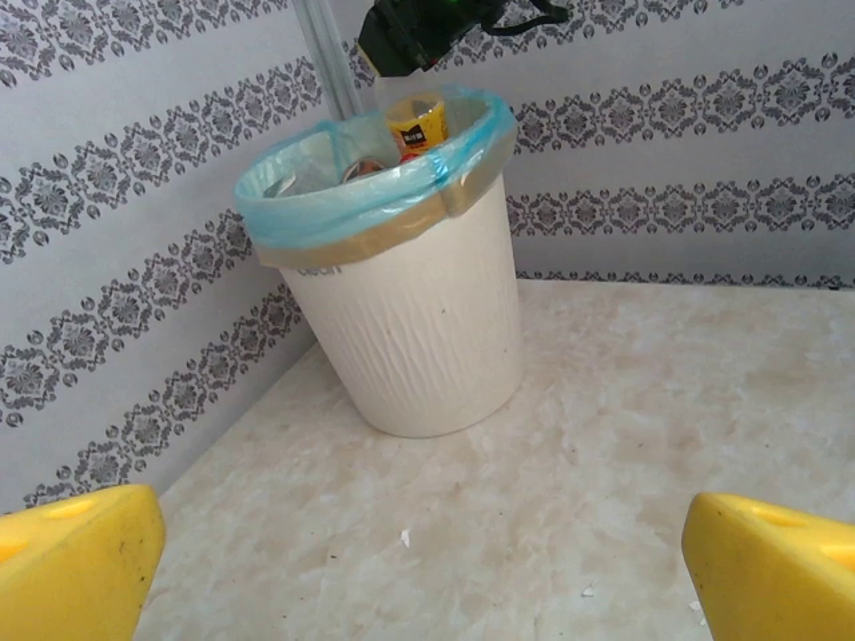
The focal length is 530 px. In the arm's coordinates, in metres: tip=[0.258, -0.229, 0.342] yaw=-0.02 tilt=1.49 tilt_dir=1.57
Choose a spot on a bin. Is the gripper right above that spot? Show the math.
Bin: at (393, 259)
Where the gripper would land: below the image
Error right in the image ≈ -0.052 m
Error up in the image ≈ 0.352 m
Image right, in the arm's axes = (cos(yaw), sin(yaw)) = (cos(-0.02), sin(-0.02)) = (1.000, -0.020)
Image up, in the arm's axes = (-sin(yaw), cos(yaw)) = (0.020, 1.000)
Move = error right × image right + error up × image up = -0.052 × (1.000, -0.020) + 0.352 × (0.020, 1.000) = (-0.045, 0.353) m
New position = tip + move = (0.258, -0.229) + (-0.045, 0.353) = (0.213, 0.124) m
Distance to move = √((-0.045)² + 0.353²) = 0.356 m
Lined up (within 0.02 m)? 0.356 ≥ 0.02, so no
